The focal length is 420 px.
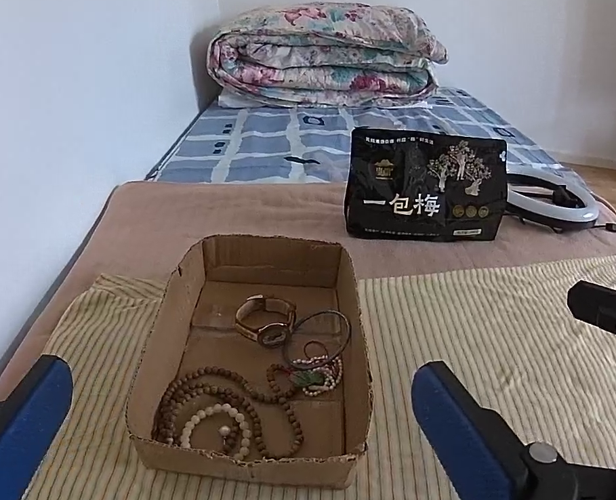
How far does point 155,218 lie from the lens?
610 millimetres

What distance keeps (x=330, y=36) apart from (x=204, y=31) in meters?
0.45

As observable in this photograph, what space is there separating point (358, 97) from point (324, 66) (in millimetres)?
144

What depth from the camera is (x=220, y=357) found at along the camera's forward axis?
1.264ft

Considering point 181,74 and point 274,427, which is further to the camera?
point 181,74

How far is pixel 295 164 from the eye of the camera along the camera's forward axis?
0.83 m

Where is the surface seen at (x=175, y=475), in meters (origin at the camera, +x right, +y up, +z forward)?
(-0.098, -0.179, 0.283)

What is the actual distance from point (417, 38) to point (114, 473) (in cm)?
124.7

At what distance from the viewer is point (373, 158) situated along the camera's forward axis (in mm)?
550

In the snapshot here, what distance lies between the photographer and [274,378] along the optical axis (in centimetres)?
36.7

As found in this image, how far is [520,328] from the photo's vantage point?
43.4 centimetres

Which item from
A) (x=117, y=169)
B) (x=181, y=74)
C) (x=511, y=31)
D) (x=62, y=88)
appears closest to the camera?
(x=62, y=88)

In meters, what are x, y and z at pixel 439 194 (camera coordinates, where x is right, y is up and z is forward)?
(0.186, 0.077, 0.564)

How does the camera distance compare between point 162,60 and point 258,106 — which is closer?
point 162,60

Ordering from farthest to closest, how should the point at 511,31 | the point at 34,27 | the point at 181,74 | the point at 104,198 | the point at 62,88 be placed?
the point at 511,31
the point at 181,74
the point at 104,198
the point at 62,88
the point at 34,27

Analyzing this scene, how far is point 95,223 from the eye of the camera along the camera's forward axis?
0.60m

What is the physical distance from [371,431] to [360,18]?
1.14 m

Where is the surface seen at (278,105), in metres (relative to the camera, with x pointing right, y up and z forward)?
(-0.082, 0.441, 1.224)

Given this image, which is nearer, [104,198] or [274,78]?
[104,198]

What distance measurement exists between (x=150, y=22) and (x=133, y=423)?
838 mm

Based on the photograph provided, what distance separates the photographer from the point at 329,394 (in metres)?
0.36

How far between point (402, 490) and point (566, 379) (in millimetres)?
222

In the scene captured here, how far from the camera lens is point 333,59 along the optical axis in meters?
1.17
